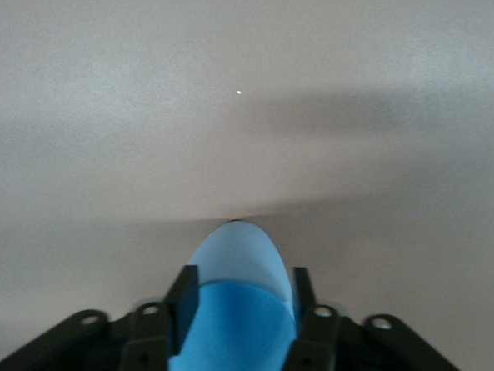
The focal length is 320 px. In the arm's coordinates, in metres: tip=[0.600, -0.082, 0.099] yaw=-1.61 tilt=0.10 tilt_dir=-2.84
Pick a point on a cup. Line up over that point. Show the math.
Cup: pixel (238, 297)
Going straight down, the gripper lands at: (244, 296)
Error right in the image ≈ -0.002 m
Error up in the image ≈ 0.003 m
Image right, in the arm's axes = (cos(yaw), sin(yaw)) = (cos(-1.61), sin(-1.61)) = (-0.039, -0.999)
Image up, in the arm's axes = (-sin(yaw), cos(yaw)) = (0.999, -0.039)
Move = error right * image right + error up * image up = -0.002 * (-0.039, -0.999) + 0.003 * (0.999, -0.039) = (0.003, 0.002) m
Goal = tip + move = (0.600, -0.082) + (0.003, 0.002) = (0.603, -0.080) m
Distance to move = sqrt(0.003^2 + 0.002^2) = 0.004 m
Already lined up (within 0.02 m)? 0.004 < 0.02, so yes
